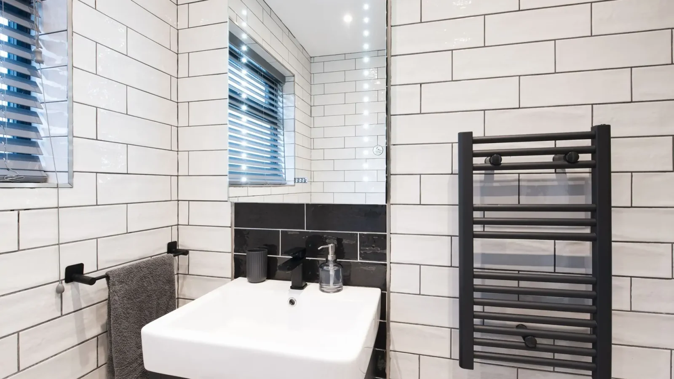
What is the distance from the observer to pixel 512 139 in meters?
0.83

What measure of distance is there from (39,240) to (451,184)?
3.68 ft

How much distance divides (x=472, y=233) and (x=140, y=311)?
103cm

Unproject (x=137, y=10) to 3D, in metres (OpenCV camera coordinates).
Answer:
(-0.67, -0.60, 1.04)

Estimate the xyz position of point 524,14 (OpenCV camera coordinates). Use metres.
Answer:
(0.55, -0.51, 0.91)

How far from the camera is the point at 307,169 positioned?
1.11 meters

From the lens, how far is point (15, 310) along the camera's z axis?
73 cm

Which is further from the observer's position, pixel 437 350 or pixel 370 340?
pixel 437 350

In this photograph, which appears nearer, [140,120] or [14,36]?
[14,36]

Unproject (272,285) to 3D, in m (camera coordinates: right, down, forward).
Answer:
(-0.22, 0.33, 1.08)

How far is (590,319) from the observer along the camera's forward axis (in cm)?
86

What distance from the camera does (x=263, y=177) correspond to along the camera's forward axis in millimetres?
1194

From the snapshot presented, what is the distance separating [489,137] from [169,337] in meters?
0.95

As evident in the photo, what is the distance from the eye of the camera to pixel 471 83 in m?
0.95

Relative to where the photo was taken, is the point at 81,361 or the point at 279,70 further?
the point at 279,70

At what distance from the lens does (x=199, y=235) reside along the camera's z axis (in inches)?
47.1

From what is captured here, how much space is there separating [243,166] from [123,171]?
15.0 inches

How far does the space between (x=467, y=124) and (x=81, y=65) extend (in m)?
1.12

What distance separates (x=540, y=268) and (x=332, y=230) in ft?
2.09

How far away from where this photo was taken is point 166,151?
117 centimetres

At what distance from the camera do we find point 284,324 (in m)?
0.98
